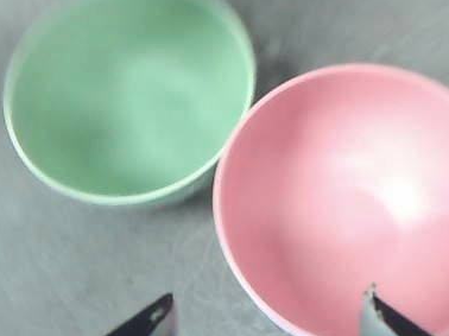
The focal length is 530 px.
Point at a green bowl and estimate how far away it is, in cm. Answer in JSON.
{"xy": [130, 86], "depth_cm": 40.1}
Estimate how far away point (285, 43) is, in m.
0.40
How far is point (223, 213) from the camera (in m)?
0.28
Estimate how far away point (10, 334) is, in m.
0.35
